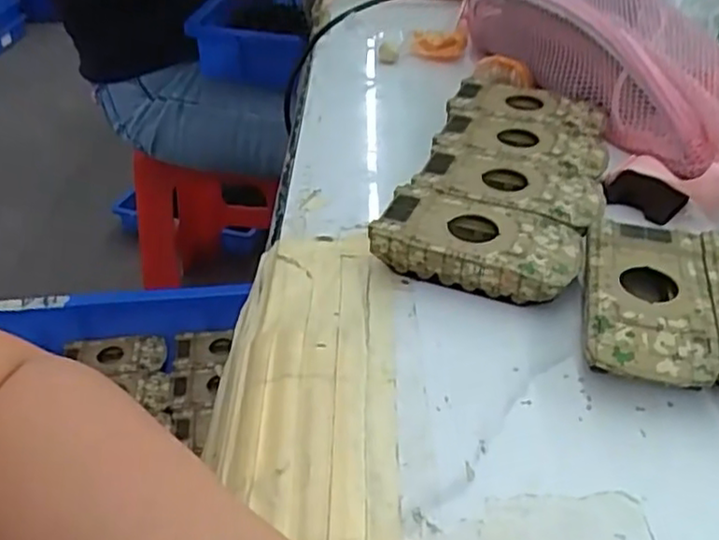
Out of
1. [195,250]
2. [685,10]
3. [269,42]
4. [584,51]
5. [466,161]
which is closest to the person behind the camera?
[466,161]

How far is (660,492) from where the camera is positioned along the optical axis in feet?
0.814

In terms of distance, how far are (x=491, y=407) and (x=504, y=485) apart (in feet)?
0.115

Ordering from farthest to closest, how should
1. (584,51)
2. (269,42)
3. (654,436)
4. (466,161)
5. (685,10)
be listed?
(269,42)
(685,10)
(584,51)
(466,161)
(654,436)

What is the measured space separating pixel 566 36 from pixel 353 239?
215 mm

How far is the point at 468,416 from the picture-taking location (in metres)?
0.274

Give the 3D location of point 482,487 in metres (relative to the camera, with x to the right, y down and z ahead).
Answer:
(0.045, 0.079, 0.249)

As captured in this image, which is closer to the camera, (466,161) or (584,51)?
(466,161)

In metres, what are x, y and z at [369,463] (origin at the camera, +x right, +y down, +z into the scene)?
(0.004, 0.072, 0.253)

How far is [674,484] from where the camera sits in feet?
0.824

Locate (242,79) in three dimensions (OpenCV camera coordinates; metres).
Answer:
(-0.144, -0.233, 0.840)

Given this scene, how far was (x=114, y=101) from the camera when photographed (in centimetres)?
96.4

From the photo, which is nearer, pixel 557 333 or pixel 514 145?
pixel 557 333

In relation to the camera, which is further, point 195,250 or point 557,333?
point 195,250

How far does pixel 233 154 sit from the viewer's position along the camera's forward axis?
37.89 inches

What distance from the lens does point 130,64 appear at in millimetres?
961

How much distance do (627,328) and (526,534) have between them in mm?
96

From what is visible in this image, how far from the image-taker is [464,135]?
1.318ft

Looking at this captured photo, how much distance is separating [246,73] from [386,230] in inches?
22.05

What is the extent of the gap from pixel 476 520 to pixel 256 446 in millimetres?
85

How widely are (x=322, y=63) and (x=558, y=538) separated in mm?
414

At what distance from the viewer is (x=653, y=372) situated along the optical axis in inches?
10.45

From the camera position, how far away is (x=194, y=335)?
69.0cm
